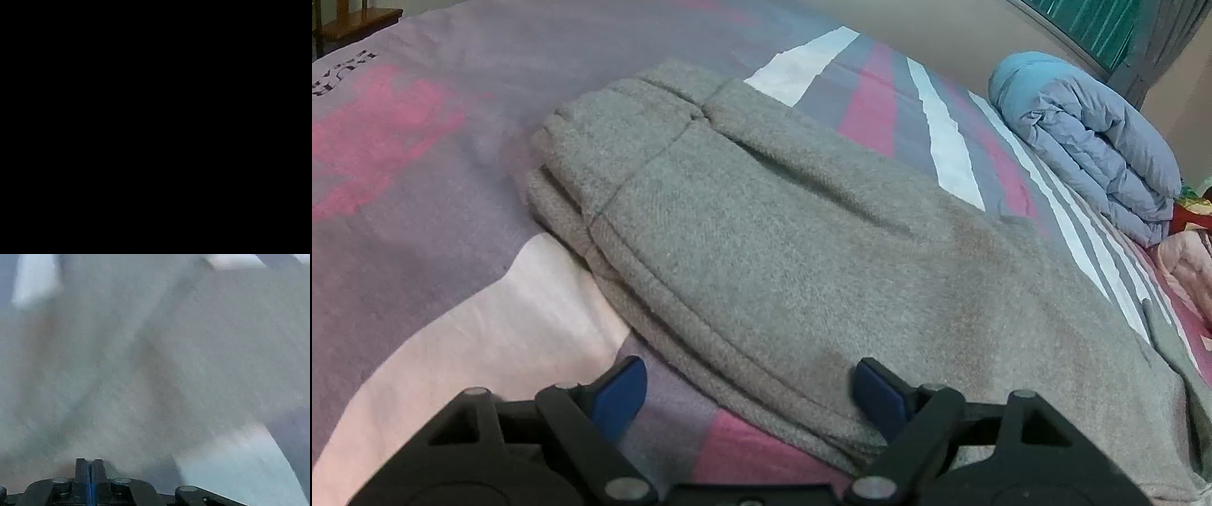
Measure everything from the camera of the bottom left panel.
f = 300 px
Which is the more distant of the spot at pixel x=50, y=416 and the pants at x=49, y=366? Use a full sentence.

Between the spot at pixel x=50, y=416 and the pants at x=49, y=366, the greater distance from the camera belongs to the pants at x=49, y=366.

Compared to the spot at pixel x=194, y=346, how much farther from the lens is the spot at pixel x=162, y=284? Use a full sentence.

Taking the spot at pixel x=194, y=346 as the reference, the spot at pixel x=162, y=284 is farther away by 56 millimetres.

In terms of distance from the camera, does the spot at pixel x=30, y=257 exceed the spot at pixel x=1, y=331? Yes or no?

Yes.

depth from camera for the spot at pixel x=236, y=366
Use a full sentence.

Measured from the camera, the spot at pixel x=236, y=366 is 188 millimetres away.

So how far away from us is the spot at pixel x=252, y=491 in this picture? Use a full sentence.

In this image, the depth of the spot at pixel x=252, y=491 is roughly 133 millimetres.

